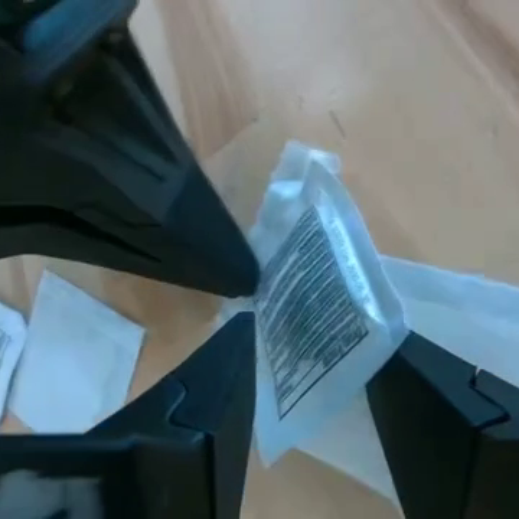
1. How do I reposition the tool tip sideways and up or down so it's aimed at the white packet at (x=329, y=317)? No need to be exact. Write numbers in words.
right zero centimetres / up one centimetre
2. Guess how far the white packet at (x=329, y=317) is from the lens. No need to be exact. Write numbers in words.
ten centimetres
